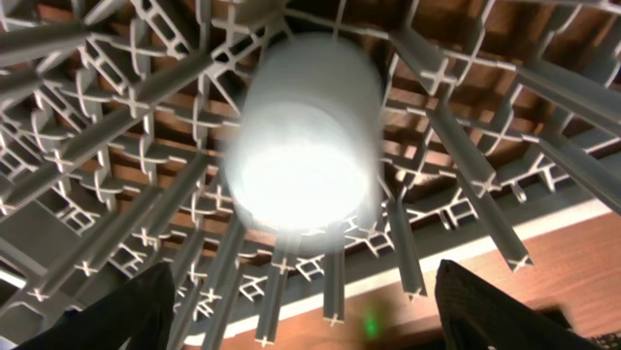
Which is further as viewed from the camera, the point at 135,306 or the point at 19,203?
the point at 19,203

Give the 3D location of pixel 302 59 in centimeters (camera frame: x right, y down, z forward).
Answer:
(-0.2, -5.2, 14.3)

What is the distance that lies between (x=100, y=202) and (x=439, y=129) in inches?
11.01

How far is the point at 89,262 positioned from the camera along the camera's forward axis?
0.601ft

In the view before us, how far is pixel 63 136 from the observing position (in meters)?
0.22

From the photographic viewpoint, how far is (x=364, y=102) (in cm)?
13.3

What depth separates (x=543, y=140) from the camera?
0.20 metres

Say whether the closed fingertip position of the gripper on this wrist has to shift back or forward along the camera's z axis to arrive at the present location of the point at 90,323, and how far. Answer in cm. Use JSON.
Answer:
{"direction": "back", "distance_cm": 3.0}

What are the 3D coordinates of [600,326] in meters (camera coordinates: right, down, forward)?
(0.291, 0.152, 0.312)

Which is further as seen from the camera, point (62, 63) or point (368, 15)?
point (62, 63)

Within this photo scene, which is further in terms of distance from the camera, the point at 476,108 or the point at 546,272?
the point at 546,272

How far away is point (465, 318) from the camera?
0.273 ft

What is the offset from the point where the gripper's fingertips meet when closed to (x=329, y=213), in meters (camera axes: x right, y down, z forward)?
(0.009, -0.019, 0.031)

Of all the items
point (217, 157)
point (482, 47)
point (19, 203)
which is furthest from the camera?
point (217, 157)

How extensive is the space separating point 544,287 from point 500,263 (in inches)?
2.19

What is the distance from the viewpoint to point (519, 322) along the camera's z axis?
0.06 m

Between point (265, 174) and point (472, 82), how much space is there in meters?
0.15

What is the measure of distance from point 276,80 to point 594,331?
40.6 cm

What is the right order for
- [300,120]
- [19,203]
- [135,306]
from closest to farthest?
[135,306] → [300,120] → [19,203]

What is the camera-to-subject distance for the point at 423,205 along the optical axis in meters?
0.24

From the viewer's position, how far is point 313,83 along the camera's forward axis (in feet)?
0.41

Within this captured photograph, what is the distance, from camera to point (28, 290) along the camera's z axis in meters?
0.24

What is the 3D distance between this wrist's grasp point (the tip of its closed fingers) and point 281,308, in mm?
219

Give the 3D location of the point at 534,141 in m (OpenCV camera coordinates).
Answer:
(0.144, -0.020, 0.199)

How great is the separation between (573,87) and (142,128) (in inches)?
10.03

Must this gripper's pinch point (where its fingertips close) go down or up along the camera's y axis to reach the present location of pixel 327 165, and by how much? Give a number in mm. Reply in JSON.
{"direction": "up", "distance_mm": 38}
